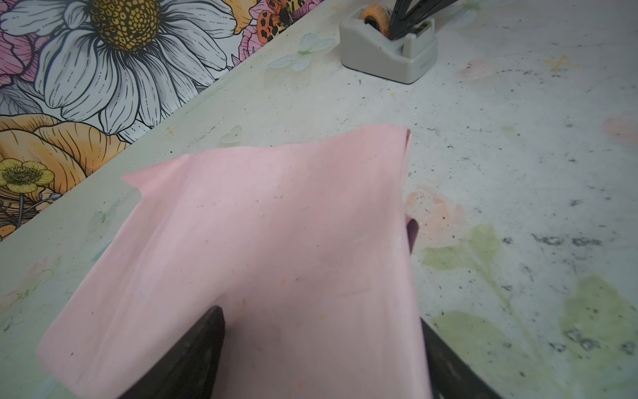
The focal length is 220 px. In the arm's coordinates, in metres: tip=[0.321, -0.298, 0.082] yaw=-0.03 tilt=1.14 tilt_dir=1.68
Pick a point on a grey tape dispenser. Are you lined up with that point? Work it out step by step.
Grey tape dispenser: at (383, 58)
Going straight down, the gripper lands at: (309, 321)
Gap right in the image: about 0.081 m
Gap up in the image: about 0.258 m
Image right, in the arm's axes = (cos(yaw), sin(yaw)) = (cos(-0.03), sin(-0.03)) = (1.000, -0.030)
Image up, in the arm's axes = (-sin(yaw), cos(yaw)) = (0.030, 1.000)
Move = gap right * image right + gap up * image up = 0.081 * (1.000, -0.030) + 0.258 * (0.030, 1.000) = (0.089, 0.256) m
New position = tip + move = (0.321, -0.298) + (0.089, 0.256) = (0.410, -0.042) m
Distance to move = sqrt(0.089^2 + 0.256^2) = 0.271 m
Lined up (within 0.02 m)? 0.271 >= 0.02, so no
